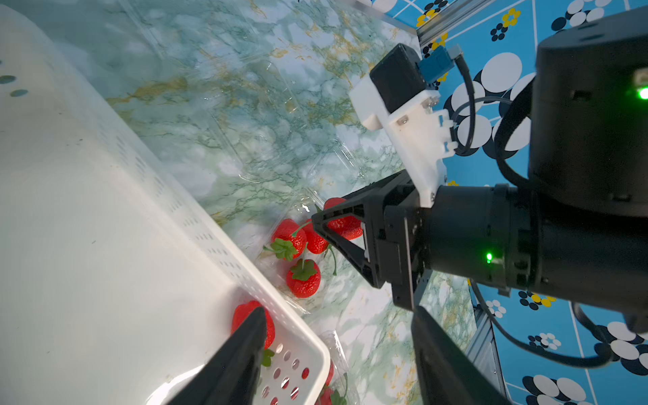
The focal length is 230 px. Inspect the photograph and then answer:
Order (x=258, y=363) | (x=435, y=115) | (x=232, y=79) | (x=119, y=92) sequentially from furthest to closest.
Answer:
(x=232, y=79) → (x=119, y=92) → (x=435, y=115) → (x=258, y=363)

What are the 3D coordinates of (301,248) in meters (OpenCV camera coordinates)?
(-0.038, 0.062, 0.261)

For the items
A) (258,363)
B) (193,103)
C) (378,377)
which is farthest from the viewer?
(378,377)

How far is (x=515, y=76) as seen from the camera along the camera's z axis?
1.657 ft

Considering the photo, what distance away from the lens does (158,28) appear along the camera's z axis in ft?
0.711

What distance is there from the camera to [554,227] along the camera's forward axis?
113 millimetres

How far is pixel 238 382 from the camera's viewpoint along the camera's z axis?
7.4 cm

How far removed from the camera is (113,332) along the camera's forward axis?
0.572 ft

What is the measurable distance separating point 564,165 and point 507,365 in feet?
2.629

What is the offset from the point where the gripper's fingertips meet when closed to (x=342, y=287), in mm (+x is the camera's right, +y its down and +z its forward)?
(11, 78, 229)

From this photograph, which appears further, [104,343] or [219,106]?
[219,106]

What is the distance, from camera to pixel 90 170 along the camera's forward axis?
0.177 metres

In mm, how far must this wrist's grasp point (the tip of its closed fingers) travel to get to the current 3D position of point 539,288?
110

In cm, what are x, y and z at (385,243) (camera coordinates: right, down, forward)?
(3.3, 3.1, 14.4)

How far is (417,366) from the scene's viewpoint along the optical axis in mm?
88

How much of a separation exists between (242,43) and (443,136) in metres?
0.252

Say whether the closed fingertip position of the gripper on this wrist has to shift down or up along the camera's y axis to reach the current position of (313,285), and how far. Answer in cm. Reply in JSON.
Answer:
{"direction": "down", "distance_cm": 5.3}

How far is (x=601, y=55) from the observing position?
0.077 meters

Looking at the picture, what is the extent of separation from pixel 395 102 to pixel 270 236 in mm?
195

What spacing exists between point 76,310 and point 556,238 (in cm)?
30.6

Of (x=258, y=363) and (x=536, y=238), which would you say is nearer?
(x=258, y=363)

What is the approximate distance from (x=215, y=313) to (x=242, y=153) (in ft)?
0.510

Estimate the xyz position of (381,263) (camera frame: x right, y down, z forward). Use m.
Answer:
(0.031, 0.045, 0.149)

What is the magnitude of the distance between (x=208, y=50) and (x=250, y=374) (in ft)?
0.919

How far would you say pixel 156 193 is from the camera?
192mm

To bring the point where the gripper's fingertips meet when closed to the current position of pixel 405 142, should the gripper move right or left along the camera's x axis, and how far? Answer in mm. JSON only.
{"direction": "right", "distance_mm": 46}

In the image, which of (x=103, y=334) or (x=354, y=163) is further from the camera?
(x=354, y=163)
